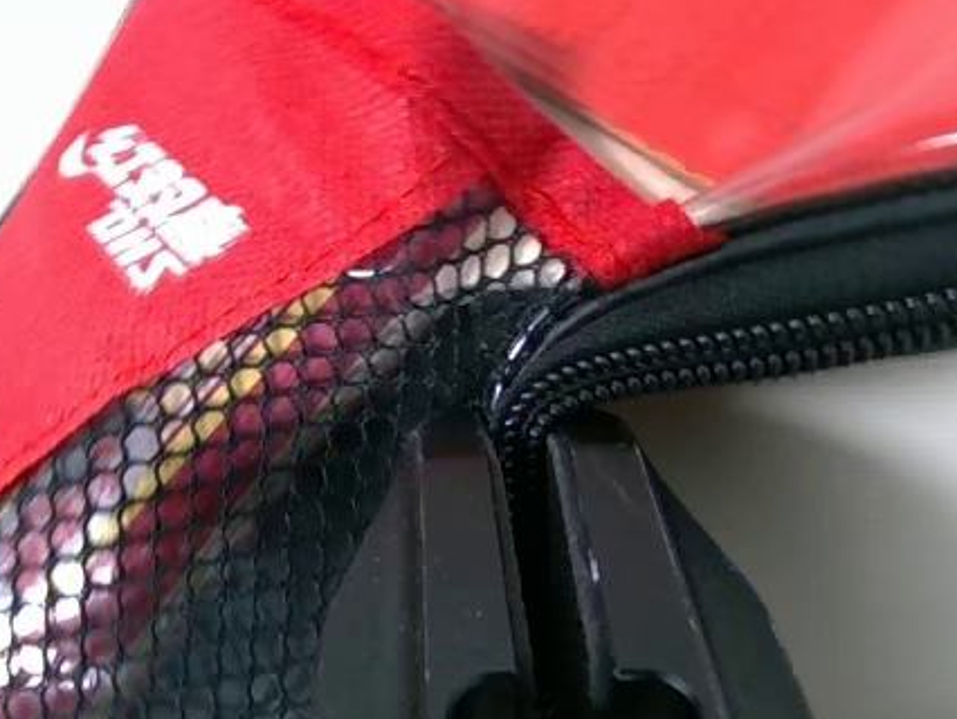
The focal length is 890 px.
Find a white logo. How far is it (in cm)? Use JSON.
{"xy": [160, 228], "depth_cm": 11.3}
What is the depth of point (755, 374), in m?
0.08
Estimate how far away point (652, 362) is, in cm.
8.3
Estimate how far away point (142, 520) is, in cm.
10.2
